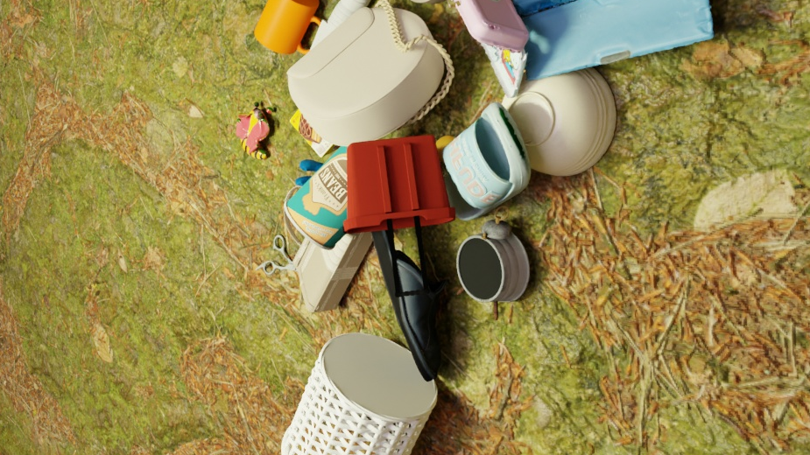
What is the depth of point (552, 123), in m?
0.96
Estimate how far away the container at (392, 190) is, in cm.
104.9
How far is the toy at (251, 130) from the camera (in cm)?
145.3
